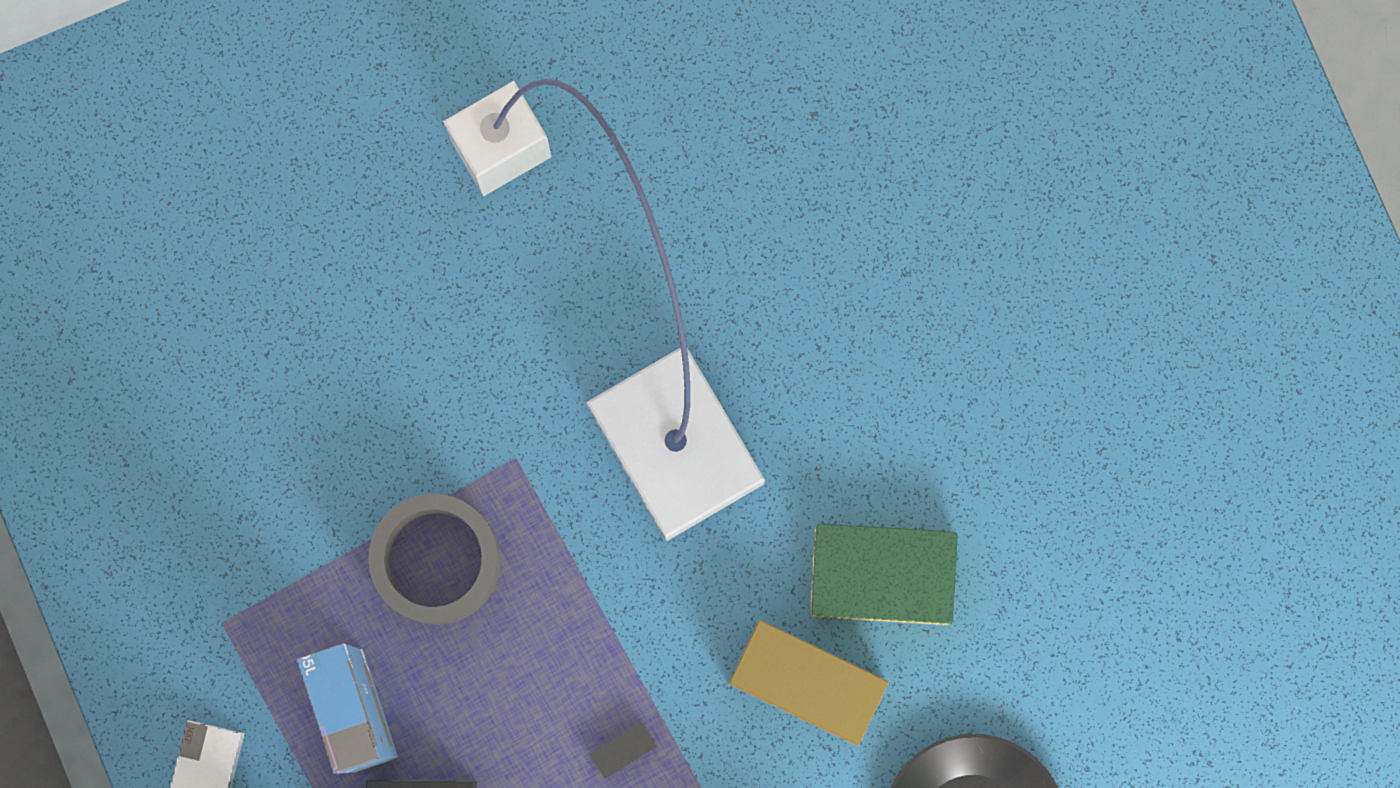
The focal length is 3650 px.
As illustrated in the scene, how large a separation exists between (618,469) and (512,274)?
6.98 inches

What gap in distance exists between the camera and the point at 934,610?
2849 millimetres

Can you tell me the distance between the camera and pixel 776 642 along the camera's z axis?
2.823 meters

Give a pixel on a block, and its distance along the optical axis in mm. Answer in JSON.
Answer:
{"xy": [623, 750], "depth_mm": 2852}

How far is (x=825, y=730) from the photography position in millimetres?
2850

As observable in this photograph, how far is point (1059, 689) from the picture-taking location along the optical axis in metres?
2.876

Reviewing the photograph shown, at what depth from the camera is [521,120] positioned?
110.95 inches

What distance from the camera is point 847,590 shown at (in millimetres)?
2850

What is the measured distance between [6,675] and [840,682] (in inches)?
44.74

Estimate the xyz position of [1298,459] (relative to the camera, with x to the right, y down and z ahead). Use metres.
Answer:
(0.475, 0.052, 2.895)

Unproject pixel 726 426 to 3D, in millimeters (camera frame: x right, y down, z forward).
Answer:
(21, 25, 2843)

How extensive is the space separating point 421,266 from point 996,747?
1.945 ft

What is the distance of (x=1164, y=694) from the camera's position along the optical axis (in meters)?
2.876

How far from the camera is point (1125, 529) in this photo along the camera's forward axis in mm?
2889

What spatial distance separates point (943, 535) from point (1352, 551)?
0.328 meters
